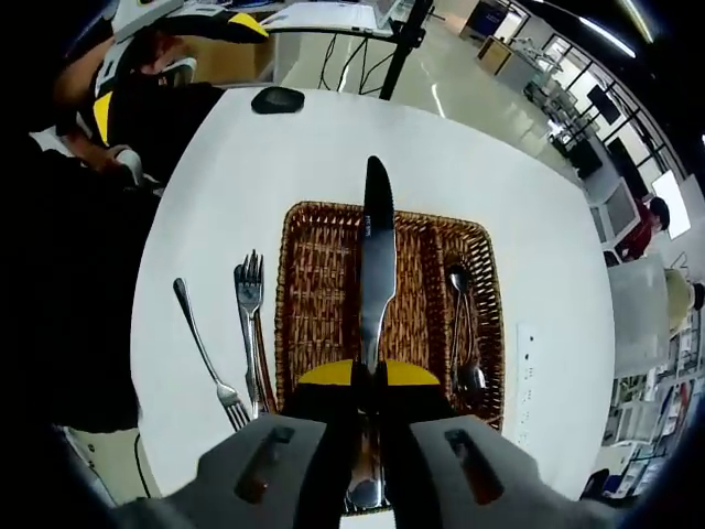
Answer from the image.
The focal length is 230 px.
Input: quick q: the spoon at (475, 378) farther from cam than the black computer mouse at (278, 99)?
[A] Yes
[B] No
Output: [B]
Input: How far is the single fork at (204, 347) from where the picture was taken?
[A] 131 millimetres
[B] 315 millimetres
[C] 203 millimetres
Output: [C]
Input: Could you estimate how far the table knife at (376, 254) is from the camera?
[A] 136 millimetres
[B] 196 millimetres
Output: [A]
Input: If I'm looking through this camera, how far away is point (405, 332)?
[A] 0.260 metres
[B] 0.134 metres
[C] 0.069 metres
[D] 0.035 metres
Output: [A]
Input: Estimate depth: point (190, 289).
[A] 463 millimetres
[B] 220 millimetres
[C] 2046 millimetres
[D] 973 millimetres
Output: [B]
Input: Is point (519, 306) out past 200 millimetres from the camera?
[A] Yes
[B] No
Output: [A]
